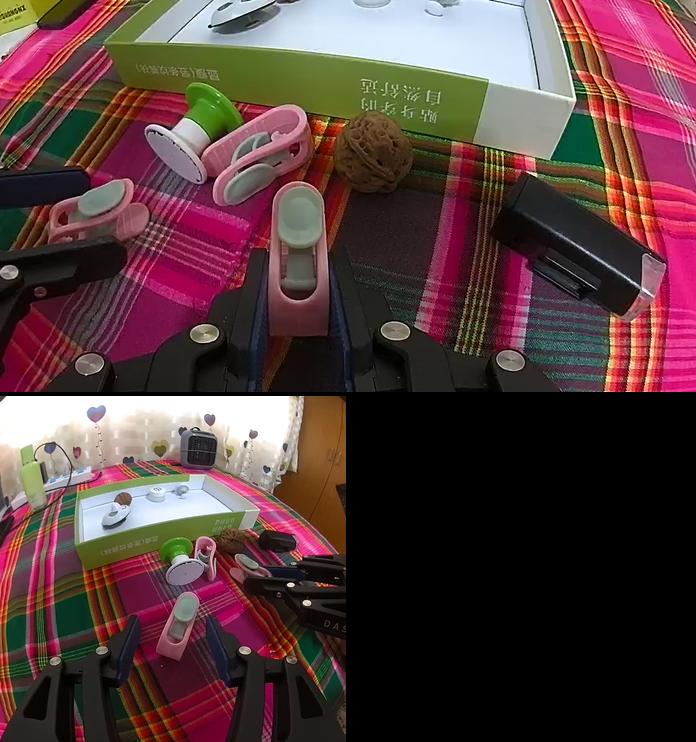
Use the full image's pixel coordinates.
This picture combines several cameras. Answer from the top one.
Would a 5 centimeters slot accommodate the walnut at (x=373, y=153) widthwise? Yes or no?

Yes

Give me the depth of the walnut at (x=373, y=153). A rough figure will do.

It's 13 centimeters away.

